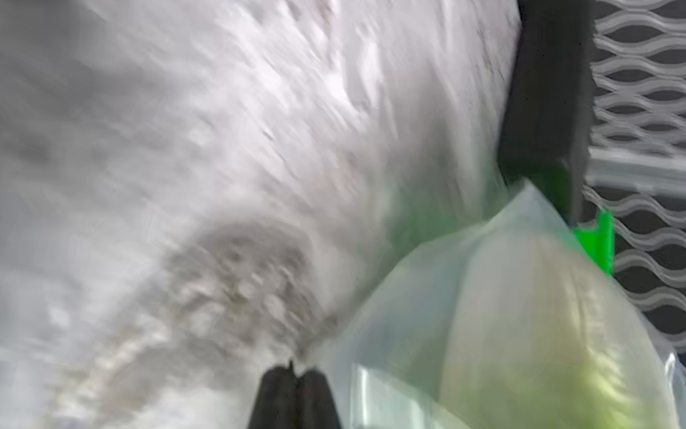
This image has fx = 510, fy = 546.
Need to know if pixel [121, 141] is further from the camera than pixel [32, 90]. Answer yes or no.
Yes
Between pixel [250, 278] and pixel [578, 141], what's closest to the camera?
Pixel [250, 278]
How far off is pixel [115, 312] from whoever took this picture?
~12.8 cm
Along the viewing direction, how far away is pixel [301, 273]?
~20.6 cm
